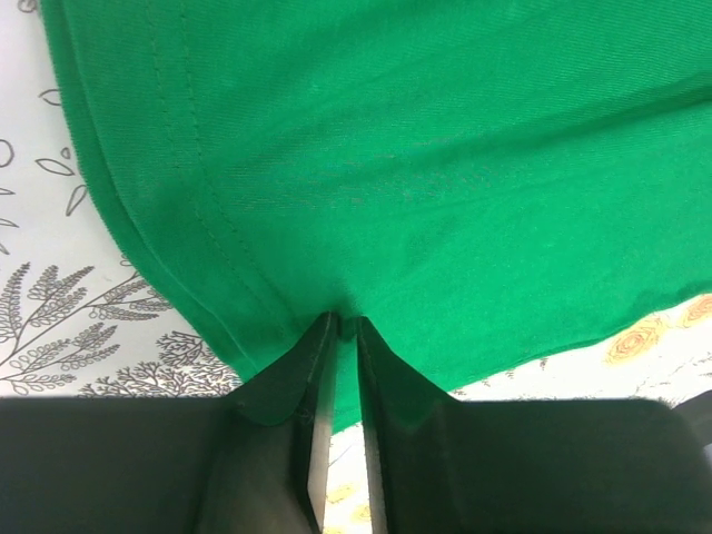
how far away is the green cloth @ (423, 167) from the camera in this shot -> 121 millimeters from the camera.
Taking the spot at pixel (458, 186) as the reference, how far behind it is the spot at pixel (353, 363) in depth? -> Estimated 36 millimeters.
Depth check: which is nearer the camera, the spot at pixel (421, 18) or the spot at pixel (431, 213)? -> That's the spot at pixel (421, 18).
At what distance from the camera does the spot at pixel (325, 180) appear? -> The depth is 116 millimeters.
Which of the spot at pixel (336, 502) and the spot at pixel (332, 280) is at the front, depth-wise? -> The spot at pixel (332, 280), by the look of it.
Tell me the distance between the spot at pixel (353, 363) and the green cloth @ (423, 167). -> ~78 millimeters
